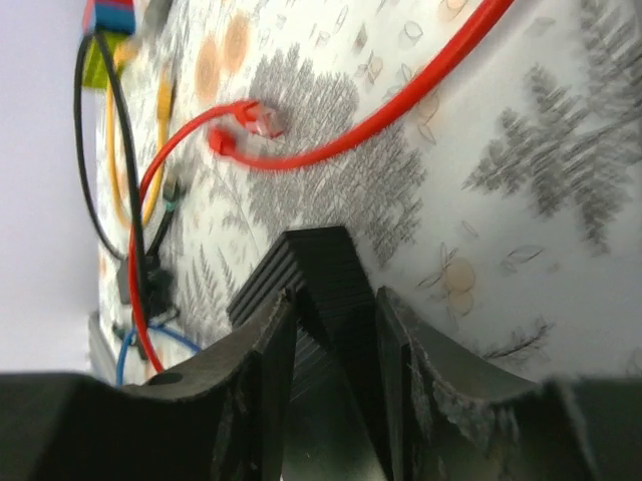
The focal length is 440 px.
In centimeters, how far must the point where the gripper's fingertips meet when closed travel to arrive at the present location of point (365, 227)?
2.8

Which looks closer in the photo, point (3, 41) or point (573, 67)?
point (573, 67)

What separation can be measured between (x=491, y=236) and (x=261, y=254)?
0.433 ft

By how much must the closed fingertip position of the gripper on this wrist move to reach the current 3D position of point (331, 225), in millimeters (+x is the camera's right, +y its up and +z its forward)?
(-2, 26, 26)

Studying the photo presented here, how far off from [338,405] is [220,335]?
14.8cm

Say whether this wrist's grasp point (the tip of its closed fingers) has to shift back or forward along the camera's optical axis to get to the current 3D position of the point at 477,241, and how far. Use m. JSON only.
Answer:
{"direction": "back", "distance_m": 0.029}

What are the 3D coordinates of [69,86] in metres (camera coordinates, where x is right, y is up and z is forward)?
(-0.356, 0.218, 0.629)

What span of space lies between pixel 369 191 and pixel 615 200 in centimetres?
8.0

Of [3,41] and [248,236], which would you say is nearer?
[248,236]

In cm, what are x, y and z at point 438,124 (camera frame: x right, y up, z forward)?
(3.6, 3.5, 12.9)

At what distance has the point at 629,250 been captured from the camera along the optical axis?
90 millimetres

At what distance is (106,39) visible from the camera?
39.6 centimetres

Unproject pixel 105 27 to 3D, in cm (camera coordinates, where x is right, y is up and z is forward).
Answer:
(-18.8, 18.7, 38.8)

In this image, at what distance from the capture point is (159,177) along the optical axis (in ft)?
1.158

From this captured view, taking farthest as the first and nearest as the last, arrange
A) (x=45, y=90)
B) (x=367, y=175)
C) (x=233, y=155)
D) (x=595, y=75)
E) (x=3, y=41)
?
(x=45, y=90) > (x=3, y=41) > (x=233, y=155) > (x=367, y=175) > (x=595, y=75)

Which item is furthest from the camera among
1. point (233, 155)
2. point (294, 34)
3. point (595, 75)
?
point (233, 155)

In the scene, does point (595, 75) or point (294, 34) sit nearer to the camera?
point (595, 75)

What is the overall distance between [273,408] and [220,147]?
0.169m

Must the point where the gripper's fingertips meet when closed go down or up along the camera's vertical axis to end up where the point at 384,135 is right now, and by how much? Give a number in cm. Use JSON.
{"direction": "up", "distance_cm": 5.6}

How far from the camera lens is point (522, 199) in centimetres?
10.9

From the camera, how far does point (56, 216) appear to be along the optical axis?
0.659 metres

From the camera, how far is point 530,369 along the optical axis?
10.9 centimetres

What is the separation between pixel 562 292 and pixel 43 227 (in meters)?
0.721

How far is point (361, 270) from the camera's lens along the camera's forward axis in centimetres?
15.9

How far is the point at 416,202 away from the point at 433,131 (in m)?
0.022

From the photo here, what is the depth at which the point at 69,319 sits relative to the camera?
705 millimetres

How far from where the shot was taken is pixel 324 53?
172 mm
